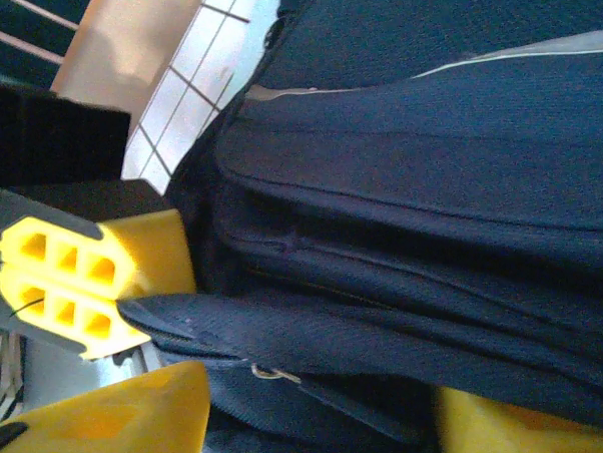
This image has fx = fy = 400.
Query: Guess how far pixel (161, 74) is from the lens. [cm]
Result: 61.5 centimetres
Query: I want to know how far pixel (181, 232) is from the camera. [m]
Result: 0.150 metres
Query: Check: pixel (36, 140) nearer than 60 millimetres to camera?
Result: no
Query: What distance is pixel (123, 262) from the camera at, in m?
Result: 0.129 metres
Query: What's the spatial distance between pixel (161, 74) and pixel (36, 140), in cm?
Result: 51.5 centimetres
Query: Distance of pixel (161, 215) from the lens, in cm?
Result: 14.5 centimetres
